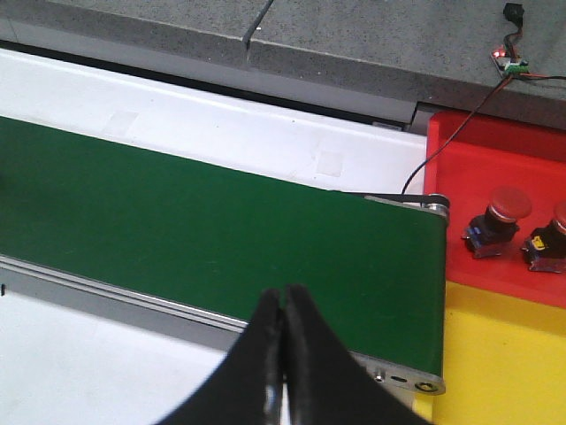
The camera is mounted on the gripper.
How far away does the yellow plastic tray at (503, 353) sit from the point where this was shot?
About 38.8 centimetres
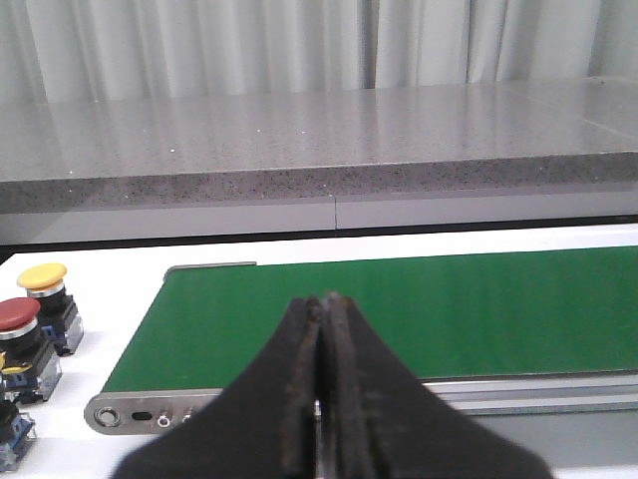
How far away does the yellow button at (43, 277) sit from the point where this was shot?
About 41.0 centimetres
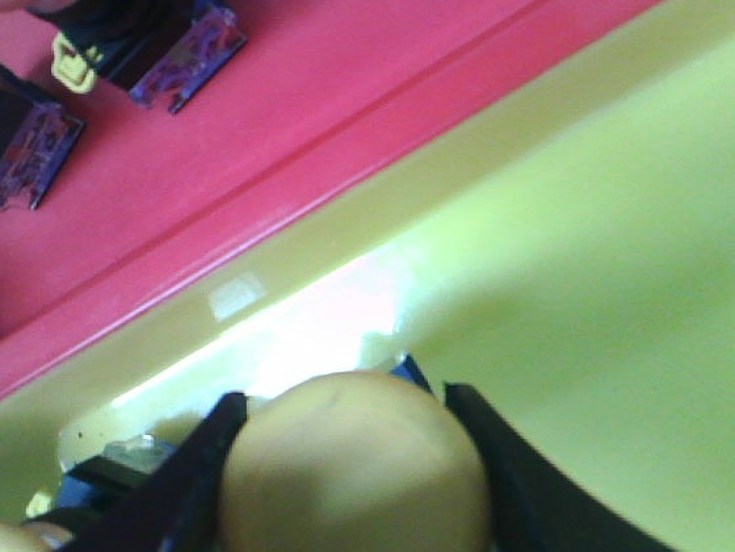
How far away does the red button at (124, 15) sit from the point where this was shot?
About 15.6 centimetres
